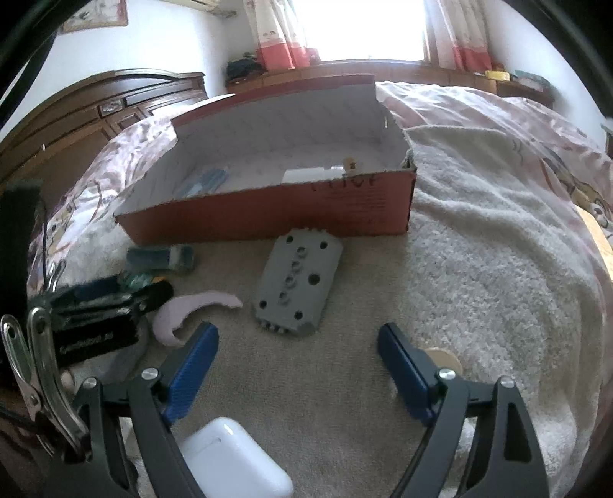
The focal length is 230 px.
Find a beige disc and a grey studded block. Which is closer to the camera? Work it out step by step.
Beige disc: pixel (444, 358), depth ≈ 9.5 cm
Grey studded block: pixel (297, 285), depth ≈ 13.6 cm
Depths: 9.5 < 13.6
Answer: beige disc
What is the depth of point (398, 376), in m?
0.081
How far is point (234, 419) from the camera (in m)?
0.101
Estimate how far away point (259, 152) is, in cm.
29.3
